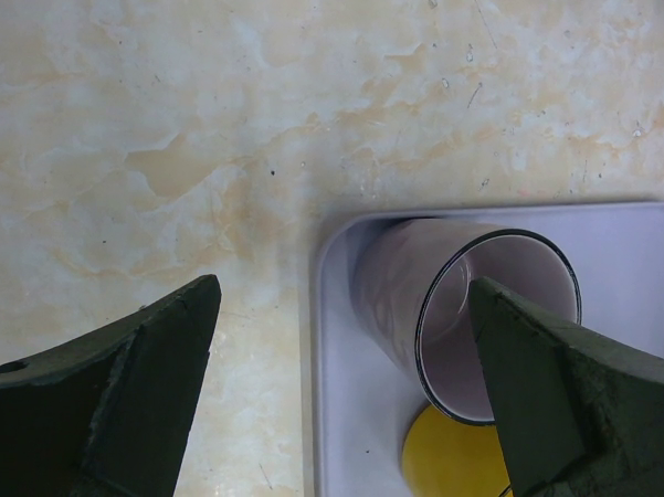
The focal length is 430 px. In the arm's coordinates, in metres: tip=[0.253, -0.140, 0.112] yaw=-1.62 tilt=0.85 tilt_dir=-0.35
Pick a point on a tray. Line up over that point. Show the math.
Tray: at (626, 249)
Going straight down, the gripper lands at: (290, 255)
Error right in the image ≈ 0.260 m
Error up in the image ≈ -0.007 m
Image right, in the arm's axes = (cos(yaw), sin(yaw)) = (cos(-1.62), sin(-1.62)) = (-0.049, -0.999)
Image up, in the arm's axes = (-sin(yaw), cos(yaw)) = (0.999, -0.049)
Move = error right × image right + error up × image up = 0.260 × (-0.049, -0.999) + (-0.007) × (0.999, -0.049) = (-0.020, -0.259) m
Target = tip + move = (0.253, -0.140) + (-0.020, -0.259) = (0.233, -0.399) m
Distance to move = √((-0.020)² + (-0.259)²) = 0.260 m
Lined up before the move (within 0.02 m)? 0.260 ≥ 0.02, so no
